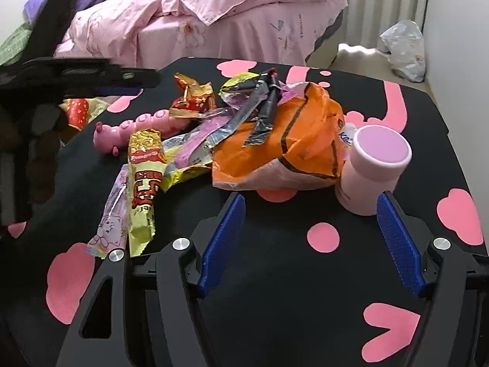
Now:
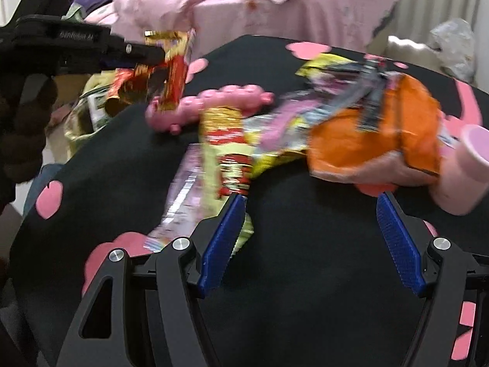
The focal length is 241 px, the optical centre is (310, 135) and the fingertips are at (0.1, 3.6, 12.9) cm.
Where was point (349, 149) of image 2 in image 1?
[242, 159]
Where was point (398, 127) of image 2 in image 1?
[285, 135]
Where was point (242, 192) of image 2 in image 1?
[149, 202]
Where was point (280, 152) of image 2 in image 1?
[188, 167]
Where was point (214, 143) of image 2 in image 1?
[134, 162]
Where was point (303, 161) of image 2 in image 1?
[209, 174]
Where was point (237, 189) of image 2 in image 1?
[145, 199]
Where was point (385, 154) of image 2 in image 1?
[270, 162]
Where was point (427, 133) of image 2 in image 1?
[315, 138]
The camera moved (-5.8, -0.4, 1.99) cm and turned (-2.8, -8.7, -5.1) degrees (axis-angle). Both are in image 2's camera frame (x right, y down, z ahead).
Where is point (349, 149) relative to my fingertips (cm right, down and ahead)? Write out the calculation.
In image 1: (242, 159)
Lens distortion: small
With the camera's turn undone = (242, 159) rotated by (2.8, 8.7, 5.1) degrees = (279, 142)
Parallax in x = 279 - 349 = -70 px
Pixels from centre = 279 - 310 = -31 px
Depth = (focal length * move right - pixels from centre * move ahead) / parallax = (241 * (-5.8) - (-31) * 1.99) / (-70) = (-1397.8 - (-61.69)) / (-70) = -1336.11 / (-70) = 19.1 cm
Right of the camera = (x - centre x) * depth / focal length = (349 - 310) * 19.1 / 241 = 3.1 cm
Down from the camera = (y - centre y) * depth / focal length = (149 - 135) * 19.1 / 241 = 1.1 cm
Offset = (right, down, depth) - fingertips = (3.1, 1.1, 19.1) - (0.1, 3.6, 12.9) = (3.0, -2.5, 6.2) cm
Between the fingers? no
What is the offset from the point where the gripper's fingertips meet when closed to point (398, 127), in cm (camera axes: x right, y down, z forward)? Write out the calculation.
In image 1: (285, 135)
Lens distortion: small
With the camera's turn undone = (285, 135) rotated by (2.8, 8.7, 5.1) degrees = (322, 123)
Parallax in x = 322 - 398 = -76 px
Pixels from centre = 322 - 310 = 12 px
Depth = (focal length * move right - pixels from centre * move ahead) / parallax = (241 * (-5.8) - 12 * 1.99) / (-76) = (-1397.8 - 23.88) / (-76) = -1421.68 / (-76) = 18.7 cm
Right of the camera: about 7.1 cm
Down from the camera: about -0.7 cm
Offset = (right, down, depth) - fingertips = (7.1, -0.7, 18.7) - (0.1, 3.6, 12.9) = (7.0, -4.3, 5.8) cm
Between the fingers? no
